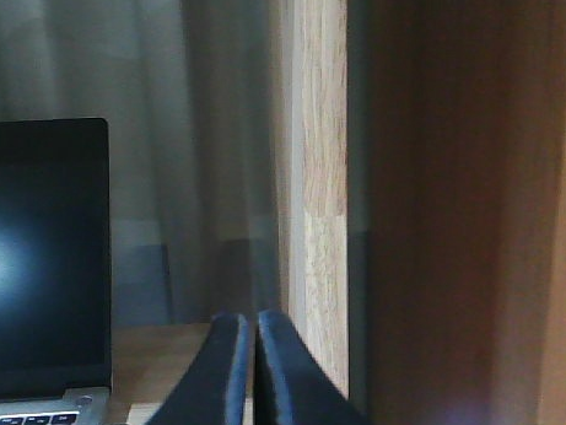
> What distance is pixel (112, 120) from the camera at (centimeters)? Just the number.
58.4
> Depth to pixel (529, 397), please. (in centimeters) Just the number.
35.2
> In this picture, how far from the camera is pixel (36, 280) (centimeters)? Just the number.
46.9
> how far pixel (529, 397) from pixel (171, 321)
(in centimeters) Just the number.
36.5
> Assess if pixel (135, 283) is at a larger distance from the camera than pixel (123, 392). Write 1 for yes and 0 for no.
1
